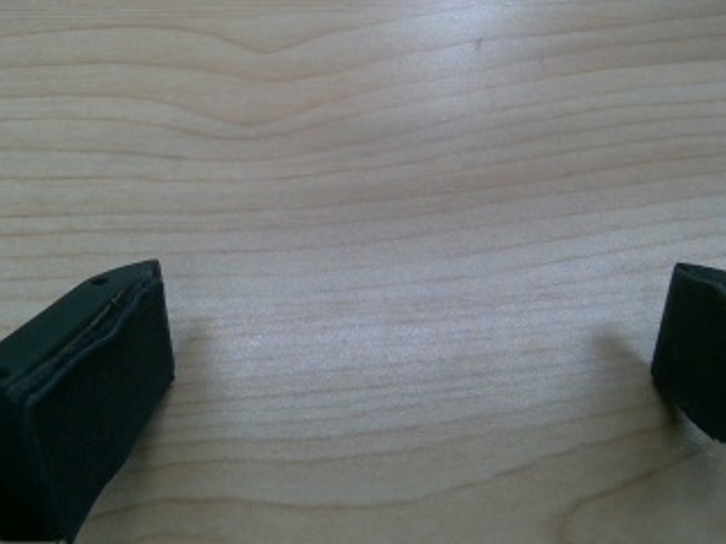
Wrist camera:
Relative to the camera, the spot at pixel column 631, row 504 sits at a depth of 88 mm.
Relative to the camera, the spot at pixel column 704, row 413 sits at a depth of 72 mm.
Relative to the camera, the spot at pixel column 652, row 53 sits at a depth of 132 mm.
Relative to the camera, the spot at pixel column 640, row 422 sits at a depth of 94 mm.
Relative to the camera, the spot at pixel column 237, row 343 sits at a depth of 100 mm.
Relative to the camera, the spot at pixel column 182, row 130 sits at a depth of 121 mm.
